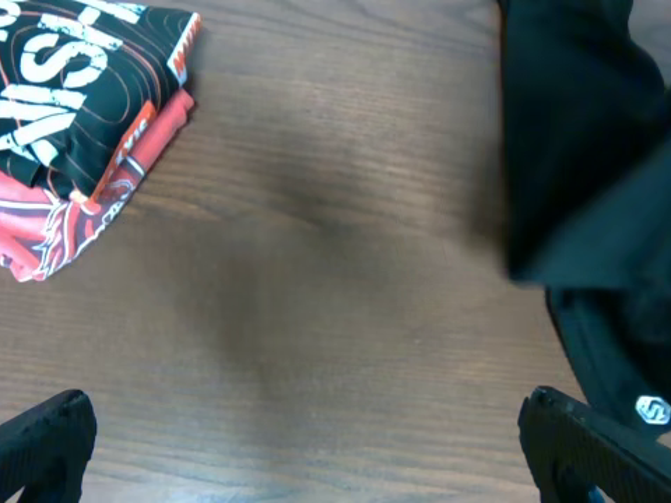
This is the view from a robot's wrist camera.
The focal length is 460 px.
### To bring the black garment at pixel (631,148) to the black fabric at pixel (65,57), should the robot move it toward the left or the right side of the image? Format: JSON
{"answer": "left"}

### To put the black fabric at pixel (65,57) at the black garment at pixel (631,148), which way in the frame must it move? Answer with up or down. Format: JSON
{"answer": "down"}

### Would the fingertips overshoot the black garment at pixel (631,148) if the gripper advanced 0.13 meters? Format: JSON
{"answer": false}

